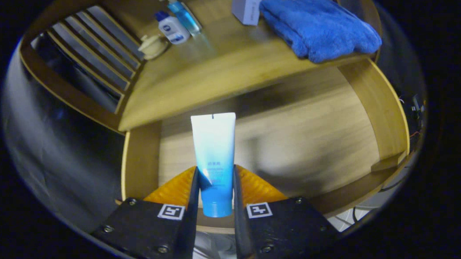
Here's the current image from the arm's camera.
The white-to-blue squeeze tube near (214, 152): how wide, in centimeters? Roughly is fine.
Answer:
To fit around the white-to-blue squeeze tube near (214, 152), the fingers should spread 3 centimeters.
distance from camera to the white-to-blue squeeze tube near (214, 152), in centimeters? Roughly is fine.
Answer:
From the viewpoint of this photo, the white-to-blue squeeze tube near (214, 152) is 12 centimeters away.
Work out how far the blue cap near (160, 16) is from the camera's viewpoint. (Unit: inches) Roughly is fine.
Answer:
The blue cap near (160, 16) is at a depth of 11 inches.
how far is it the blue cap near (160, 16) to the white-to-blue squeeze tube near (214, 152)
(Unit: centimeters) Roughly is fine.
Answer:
Going straight from the blue cap near (160, 16) to the white-to-blue squeeze tube near (214, 152) covers 39 centimeters.
